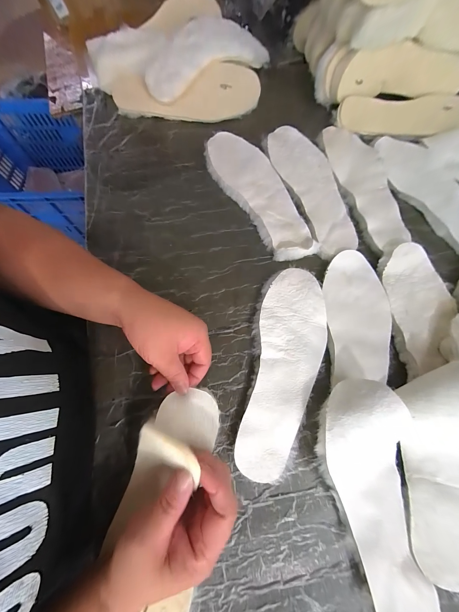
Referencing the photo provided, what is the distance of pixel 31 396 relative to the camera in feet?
0.581

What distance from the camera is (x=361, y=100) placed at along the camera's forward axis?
440 millimetres

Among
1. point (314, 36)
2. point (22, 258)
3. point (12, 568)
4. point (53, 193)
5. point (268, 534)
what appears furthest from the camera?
point (53, 193)

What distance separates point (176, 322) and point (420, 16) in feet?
2.021

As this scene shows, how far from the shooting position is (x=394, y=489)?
0.263 m

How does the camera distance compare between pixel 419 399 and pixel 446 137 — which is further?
pixel 446 137

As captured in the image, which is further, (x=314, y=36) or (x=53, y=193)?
(x=53, y=193)

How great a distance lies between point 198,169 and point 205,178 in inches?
1.00

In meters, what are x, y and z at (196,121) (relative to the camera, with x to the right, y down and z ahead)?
(-0.066, -0.365, 0.461)

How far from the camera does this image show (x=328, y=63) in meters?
0.420

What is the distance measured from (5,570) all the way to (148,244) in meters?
0.349

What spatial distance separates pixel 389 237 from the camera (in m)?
0.373

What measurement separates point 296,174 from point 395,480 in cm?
45.7

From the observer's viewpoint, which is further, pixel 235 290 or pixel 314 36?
pixel 314 36

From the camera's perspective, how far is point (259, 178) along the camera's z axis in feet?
1.321

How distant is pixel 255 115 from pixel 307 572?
0.710 m

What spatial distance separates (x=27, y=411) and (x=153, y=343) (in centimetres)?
10.2

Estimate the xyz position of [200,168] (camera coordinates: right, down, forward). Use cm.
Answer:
(-5.3, -25.3, 42.6)

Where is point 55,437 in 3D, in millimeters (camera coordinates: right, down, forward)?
(-142, 108, 190)

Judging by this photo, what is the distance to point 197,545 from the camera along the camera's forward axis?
6.73 inches

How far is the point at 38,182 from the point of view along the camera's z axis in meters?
0.989

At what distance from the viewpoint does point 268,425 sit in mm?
282

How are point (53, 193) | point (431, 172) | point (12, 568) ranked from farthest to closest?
point (53, 193), point (431, 172), point (12, 568)
